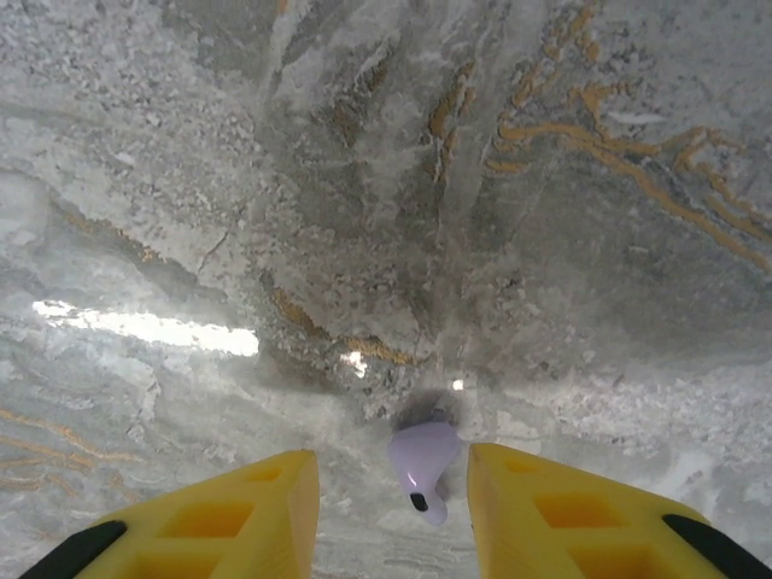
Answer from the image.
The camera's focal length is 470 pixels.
Prompt: tcp to the lilac earbud at (425,449) along the approach axis, how far
Reply in plain English.
Response: The lilac earbud at (425,449) is 1.0 cm ahead.

Prompt: How far do the fingertips need to slide left or right to match up with the lilac earbud at (425,449)? Reply in plain English.
Response: Estimate: 0.7 cm right.

